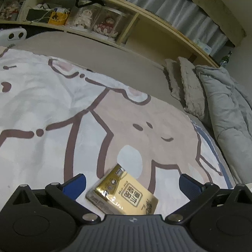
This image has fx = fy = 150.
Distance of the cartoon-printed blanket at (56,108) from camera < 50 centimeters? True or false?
True

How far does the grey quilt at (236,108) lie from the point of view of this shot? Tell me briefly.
Approximately 56 centimeters.

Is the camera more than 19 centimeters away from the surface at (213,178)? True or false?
True

